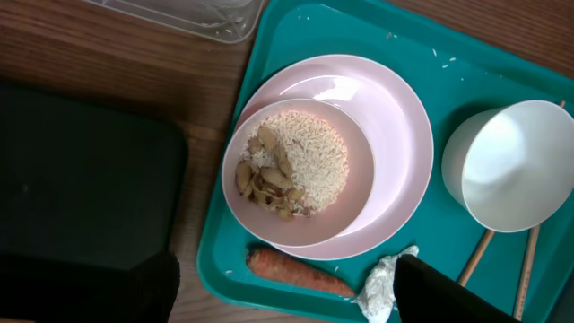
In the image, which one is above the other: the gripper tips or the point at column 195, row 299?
the gripper tips
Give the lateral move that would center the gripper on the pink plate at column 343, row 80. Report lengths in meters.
0.050 m right
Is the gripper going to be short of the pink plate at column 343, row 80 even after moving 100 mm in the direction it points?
yes
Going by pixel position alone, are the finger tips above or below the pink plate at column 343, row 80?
below
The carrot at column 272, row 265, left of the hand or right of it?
left
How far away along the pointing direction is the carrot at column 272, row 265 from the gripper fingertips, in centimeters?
12.7 cm
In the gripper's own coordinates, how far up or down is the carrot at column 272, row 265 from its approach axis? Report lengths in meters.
0.129 m down
